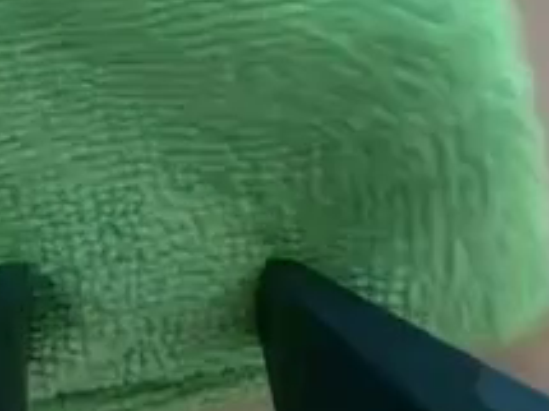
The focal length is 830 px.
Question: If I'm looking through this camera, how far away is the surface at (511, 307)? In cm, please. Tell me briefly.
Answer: About 12.0 centimeters.

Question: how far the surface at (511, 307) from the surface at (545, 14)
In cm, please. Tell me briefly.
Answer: ~4.1 centimeters

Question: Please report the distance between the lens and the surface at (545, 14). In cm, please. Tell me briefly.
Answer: 12.7 centimeters or so.

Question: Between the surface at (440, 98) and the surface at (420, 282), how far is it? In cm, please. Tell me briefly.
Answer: Roughly 2.4 centimeters in a straight line.

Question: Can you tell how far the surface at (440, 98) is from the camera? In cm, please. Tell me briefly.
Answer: Close to 11.2 centimeters.

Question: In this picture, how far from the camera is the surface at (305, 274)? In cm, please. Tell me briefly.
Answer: Estimated at 10.4 centimeters.

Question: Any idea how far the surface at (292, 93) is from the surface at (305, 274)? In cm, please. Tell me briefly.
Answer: The distance is about 2.3 centimeters.

